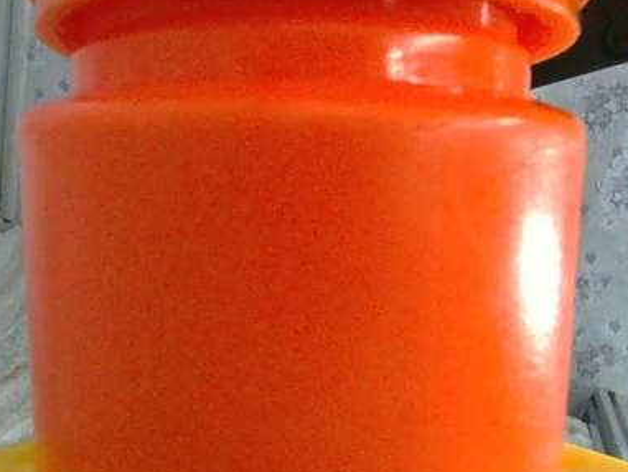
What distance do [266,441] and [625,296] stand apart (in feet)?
2.354

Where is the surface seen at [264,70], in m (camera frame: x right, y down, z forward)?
(-0.004, -0.012, 0.048)

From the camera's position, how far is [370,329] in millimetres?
48

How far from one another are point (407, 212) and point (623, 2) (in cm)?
8.0

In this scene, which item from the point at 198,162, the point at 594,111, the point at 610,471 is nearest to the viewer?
the point at 198,162

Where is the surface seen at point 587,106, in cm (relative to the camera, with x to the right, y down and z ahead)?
(25.3, -12.0, 60.6)

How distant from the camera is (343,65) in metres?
0.048

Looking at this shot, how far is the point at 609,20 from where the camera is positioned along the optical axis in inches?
4.23

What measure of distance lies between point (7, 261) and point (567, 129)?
0.657m

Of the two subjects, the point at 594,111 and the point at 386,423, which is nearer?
the point at 386,423

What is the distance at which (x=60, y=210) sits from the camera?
5.0 centimetres

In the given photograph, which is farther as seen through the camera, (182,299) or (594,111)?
(594,111)

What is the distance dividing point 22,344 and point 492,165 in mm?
567

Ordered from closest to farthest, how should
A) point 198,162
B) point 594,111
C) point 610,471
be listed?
point 198,162, point 610,471, point 594,111

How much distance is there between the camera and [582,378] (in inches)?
29.08

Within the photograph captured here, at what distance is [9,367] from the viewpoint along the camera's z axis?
51.6 centimetres

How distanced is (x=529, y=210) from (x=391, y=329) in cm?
1.4

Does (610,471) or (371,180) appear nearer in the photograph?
(371,180)

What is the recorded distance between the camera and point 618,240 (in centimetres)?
66.0

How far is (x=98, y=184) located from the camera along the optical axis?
0.048 m

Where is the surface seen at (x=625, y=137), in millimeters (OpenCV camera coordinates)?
(290, -92, 614)

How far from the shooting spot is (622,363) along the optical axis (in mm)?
722

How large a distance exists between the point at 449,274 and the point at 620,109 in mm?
630
